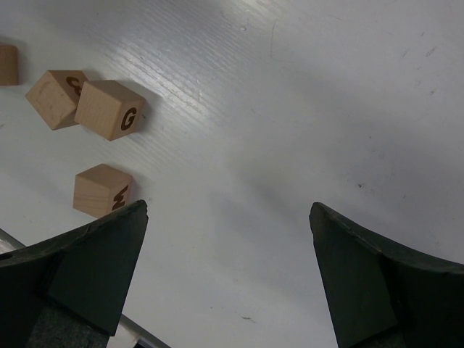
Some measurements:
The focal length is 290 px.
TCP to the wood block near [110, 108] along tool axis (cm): 6.8
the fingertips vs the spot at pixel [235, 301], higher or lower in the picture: higher
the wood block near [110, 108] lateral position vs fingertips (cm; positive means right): -7.8
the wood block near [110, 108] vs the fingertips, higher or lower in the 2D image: higher
